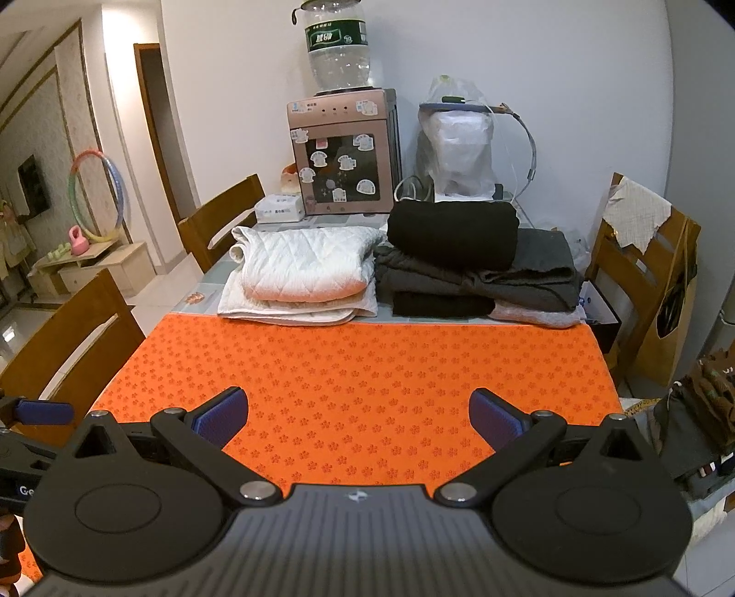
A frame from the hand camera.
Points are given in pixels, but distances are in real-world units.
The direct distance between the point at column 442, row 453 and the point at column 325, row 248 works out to three hundred seventy millimetres.
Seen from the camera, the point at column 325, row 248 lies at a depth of five hundred sixty-eight millimetres.
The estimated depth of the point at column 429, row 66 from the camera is eight hundred fifty-two millimetres.
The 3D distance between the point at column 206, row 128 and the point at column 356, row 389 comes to one thousand one hundred ninety-five millimetres.
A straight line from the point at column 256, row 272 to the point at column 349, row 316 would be one hundred seventy millimetres long.
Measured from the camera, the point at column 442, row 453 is three hundred sixty millimetres away.
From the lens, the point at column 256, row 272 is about five hundred thirty-eight millimetres away.
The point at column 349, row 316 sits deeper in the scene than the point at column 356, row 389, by one hundred nine millimetres.
